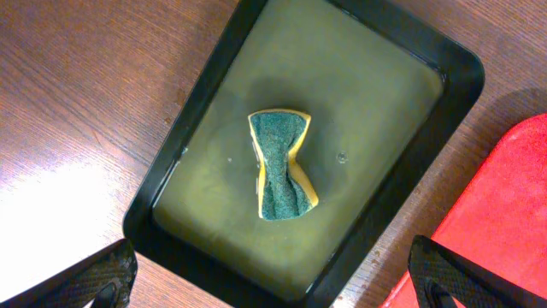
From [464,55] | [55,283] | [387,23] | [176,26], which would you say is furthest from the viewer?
[176,26]

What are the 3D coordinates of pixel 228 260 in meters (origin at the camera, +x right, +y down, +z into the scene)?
(-0.045, 0.104, 0.273)

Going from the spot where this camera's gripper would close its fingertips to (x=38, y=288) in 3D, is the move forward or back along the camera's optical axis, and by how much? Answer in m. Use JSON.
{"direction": "back", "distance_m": 0.034}

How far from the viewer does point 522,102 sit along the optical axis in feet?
0.801

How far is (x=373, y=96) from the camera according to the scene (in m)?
0.247

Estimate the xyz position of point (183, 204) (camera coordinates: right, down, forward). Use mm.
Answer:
(-88, 47, 267)

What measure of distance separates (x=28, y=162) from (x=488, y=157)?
0.436m

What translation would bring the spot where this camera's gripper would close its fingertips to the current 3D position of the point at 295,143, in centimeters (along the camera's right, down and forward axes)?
(1.8, -4.3, 13.8)

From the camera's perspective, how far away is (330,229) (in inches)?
10.42

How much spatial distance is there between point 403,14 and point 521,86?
135 millimetres

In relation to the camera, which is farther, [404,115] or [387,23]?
[404,115]

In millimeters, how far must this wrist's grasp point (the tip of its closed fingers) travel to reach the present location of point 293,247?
183

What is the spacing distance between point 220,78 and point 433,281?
0.219 metres

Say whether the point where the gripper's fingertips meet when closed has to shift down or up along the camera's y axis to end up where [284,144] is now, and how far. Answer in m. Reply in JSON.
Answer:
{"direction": "up", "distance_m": 0.043}

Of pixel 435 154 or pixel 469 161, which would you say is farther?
pixel 469 161

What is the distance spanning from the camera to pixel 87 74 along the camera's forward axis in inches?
10.06

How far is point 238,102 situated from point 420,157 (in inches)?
6.42

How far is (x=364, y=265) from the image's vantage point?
0.888ft

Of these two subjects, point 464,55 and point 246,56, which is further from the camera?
point 246,56

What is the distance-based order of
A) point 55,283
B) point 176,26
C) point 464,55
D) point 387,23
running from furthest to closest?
point 176,26 → point 387,23 → point 464,55 → point 55,283

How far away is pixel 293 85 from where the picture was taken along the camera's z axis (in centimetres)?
24.8

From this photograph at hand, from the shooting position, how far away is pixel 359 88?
0.246 m

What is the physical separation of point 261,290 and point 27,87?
0.969ft

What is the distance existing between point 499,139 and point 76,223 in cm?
41.2

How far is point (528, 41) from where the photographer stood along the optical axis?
0.237 meters

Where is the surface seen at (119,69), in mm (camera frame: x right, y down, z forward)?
(-143, -79, 254)

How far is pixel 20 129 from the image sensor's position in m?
0.265
